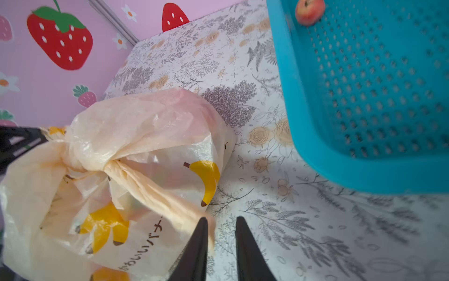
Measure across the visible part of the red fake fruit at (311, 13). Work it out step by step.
Physical size ≈ 4.1 cm
Edges: (295, 13), (323, 13)
Size in pixels = 323 - 295 = 28 px
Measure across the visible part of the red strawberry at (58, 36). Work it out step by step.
Physical size ≈ 16.3 cm
Edges: (44, 51), (77, 19)
Size in pixels = √((77 - 44)² + (51 - 19)²) = 46 px
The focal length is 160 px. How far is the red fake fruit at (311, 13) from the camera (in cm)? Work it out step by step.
Depth = focal length × physical size / size in pixels = 160 × 4.1 / 28 = 23.4 cm
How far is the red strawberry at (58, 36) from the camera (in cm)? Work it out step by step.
Depth = focal length × physical size / size in pixels = 160 × 16.3 / 46 = 56.7 cm
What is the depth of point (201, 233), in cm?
7.9
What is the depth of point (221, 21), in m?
0.417
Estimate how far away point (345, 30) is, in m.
0.223
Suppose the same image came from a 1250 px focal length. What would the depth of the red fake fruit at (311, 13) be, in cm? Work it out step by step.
Depth = focal length × physical size / size in pixels = 1250 × 4.1 / 28 = 183.0 cm
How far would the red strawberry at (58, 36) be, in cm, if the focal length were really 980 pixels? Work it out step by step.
Depth = focal length × physical size / size in pixels = 980 × 16.3 / 46 = 347.3 cm
